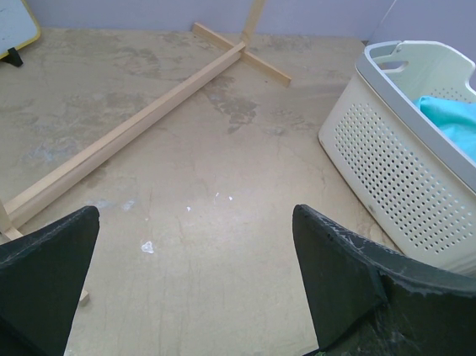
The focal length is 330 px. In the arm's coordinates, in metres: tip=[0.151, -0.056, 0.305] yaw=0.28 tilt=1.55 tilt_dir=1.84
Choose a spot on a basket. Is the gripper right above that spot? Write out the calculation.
Basket: at (394, 162)
Going straight down, the gripper lands at: (143, 346)
Gap right in the picture ≈ 0.335 m
Gap up in the picture ≈ 0.235 m
Picture right, in the arm's axes = (cos(yaw), sin(yaw)) = (cos(0.28), sin(0.28)) = (0.961, 0.276)
Picture up, in the arm's axes = (-sin(yaw), cos(yaw)) = (-0.276, 0.961)
Move = gap right × picture right + gap up × picture up = 0.335 × (0.961, 0.276) + 0.235 × (-0.276, 0.961) = (0.257, 0.318) m
Goal = tip + move = (0.151, -0.056) + (0.257, 0.318) = (0.408, 0.262) m
Length of the move = √(0.257² + 0.318²) = 0.409 m
Lined up (within 0.02 m)? 0.409 ≥ 0.02, so no
